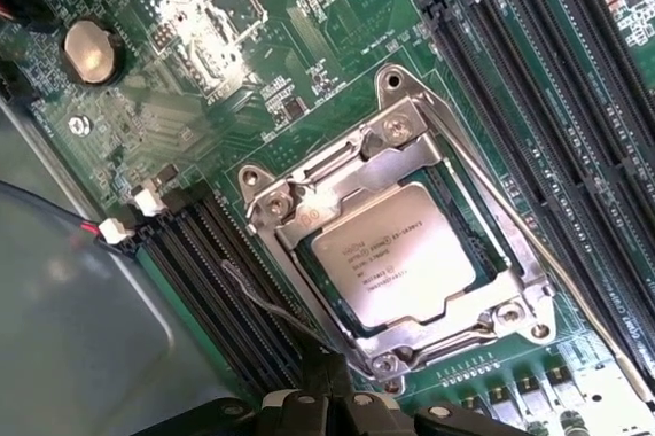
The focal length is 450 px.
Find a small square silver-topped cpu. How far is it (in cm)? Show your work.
Position in the image: (394, 257)
Opposite edges: (363, 208), (429, 318)
Apparent span = √((429 - 363)² + (318 - 208)²) = 128 px
Real span ≈ 4.4 cm
Distance = focal length × real span / apparent span = 450 × 4.4 / 128 = 15.5 cm
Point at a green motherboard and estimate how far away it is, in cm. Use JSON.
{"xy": [252, 63], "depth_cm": 14.5}
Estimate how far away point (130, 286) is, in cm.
17.9
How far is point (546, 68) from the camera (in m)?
0.121
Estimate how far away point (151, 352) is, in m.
0.173
